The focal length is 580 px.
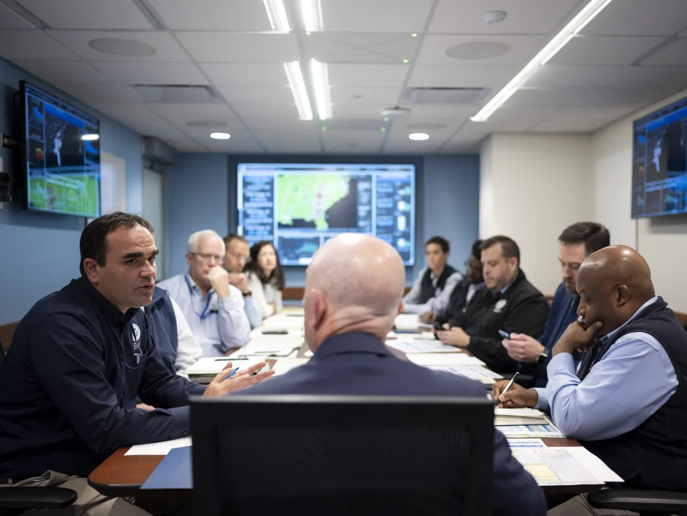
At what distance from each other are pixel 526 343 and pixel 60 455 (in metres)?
2.07

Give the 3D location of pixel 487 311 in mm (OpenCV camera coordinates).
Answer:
(973, 360, 3891)

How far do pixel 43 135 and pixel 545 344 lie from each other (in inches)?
152

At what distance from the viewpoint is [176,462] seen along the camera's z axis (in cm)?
144

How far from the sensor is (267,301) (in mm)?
5822

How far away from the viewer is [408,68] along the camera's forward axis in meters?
4.25

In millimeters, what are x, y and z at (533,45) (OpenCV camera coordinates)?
(1234, -1378, 3722)

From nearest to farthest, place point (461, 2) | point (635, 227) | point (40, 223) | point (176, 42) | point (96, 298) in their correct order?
point (96, 298) → point (461, 2) → point (176, 42) → point (40, 223) → point (635, 227)

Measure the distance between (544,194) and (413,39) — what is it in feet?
12.2

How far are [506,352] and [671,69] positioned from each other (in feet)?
8.53

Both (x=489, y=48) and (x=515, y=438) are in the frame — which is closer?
(x=515, y=438)

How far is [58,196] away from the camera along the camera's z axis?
4651mm

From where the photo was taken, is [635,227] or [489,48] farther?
[635,227]

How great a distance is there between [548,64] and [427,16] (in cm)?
130

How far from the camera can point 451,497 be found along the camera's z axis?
814 millimetres

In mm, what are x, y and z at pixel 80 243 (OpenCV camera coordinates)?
(-882, -49, 1953)

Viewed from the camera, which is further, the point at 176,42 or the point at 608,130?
the point at 608,130

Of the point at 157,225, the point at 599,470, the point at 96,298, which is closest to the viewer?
the point at 599,470

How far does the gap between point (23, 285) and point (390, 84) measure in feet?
10.6

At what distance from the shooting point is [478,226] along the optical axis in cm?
821

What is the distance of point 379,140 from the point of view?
7.04 m

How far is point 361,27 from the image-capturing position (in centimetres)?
344

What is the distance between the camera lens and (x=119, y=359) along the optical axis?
1.87 m
